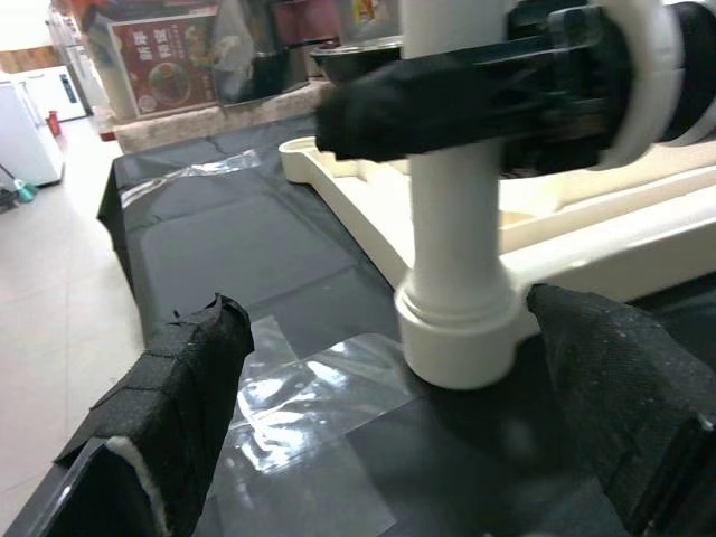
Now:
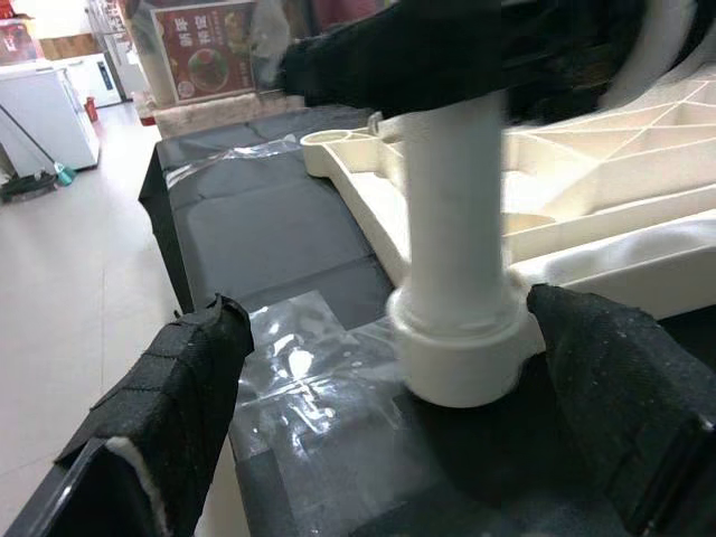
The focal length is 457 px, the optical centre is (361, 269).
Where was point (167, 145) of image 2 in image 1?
[124, 162]
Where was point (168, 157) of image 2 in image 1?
[125, 174]
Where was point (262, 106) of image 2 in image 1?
[226, 120]
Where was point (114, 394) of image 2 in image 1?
on the gripper
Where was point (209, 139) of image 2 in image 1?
[170, 155]
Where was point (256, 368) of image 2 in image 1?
hidden
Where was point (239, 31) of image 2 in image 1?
[201, 45]
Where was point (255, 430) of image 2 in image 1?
hidden
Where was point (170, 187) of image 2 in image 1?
[125, 206]
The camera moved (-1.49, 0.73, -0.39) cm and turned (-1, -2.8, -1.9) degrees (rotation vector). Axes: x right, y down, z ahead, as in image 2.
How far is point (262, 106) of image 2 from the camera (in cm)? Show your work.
Same point in image 1: (226, 120)
Lens distortion: small
With the camera's turn undone = (226, 120) rotated by (1, 2.8, 1.9) degrees = (254, 109)
Disparity in x = 254 - 262 = -8 px, too small to triangulate
Depth ≈ 105.4 cm
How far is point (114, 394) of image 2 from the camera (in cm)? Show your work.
Same point in image 1: it moves with the camera, so can't triangulate
Depth ≈ 6.4 cm
